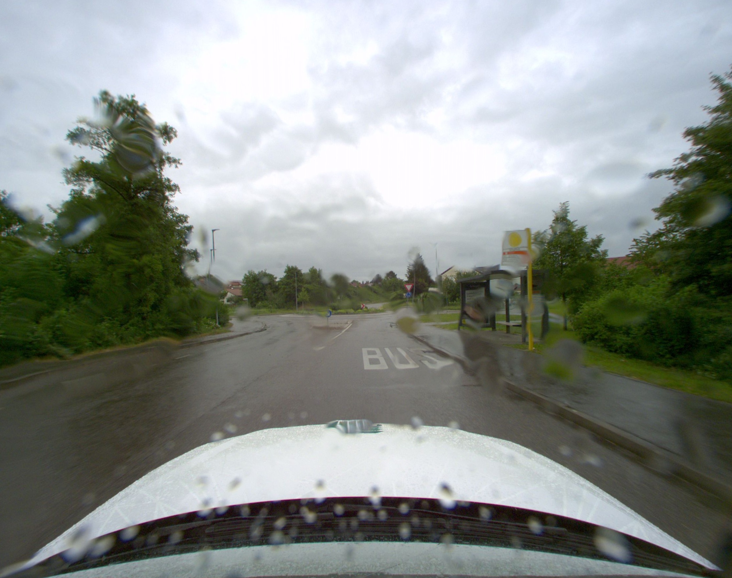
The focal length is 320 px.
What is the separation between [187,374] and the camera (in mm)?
7467

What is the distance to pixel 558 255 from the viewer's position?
18.9 m

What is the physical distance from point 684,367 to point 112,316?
21.4 meters

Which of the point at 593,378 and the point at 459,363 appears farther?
the point at 459,363

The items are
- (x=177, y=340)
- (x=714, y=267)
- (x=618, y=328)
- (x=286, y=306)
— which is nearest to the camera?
(x=714, y=267)

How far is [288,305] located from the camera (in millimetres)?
77059

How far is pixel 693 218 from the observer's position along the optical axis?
6.71 metres

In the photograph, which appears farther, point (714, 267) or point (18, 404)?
point (714, 267)

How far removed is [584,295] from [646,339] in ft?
29.3

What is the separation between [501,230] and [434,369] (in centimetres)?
453

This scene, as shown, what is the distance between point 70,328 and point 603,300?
59.9 ft

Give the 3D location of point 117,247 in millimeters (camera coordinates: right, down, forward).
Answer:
(-10875, -1761, 13459)

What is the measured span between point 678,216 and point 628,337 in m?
4.66

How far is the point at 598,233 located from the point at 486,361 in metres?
14.4

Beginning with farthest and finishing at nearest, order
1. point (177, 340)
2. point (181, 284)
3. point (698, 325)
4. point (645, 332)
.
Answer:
point (181, 284) > point (177, 340) > point (645, 332) > point (698, 325)

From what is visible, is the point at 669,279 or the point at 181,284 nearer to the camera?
the point at 669,279

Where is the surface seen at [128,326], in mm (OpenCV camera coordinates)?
(-11457, 1781, 14718)

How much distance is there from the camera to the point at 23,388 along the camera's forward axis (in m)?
6.23

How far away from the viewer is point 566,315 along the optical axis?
18.6 m

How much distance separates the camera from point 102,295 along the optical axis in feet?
51.2

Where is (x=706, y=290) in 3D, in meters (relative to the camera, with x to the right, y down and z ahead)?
(7.98, 0.06, 7.91)

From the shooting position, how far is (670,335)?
928 centimetres

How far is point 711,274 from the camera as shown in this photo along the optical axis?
20.9 ft
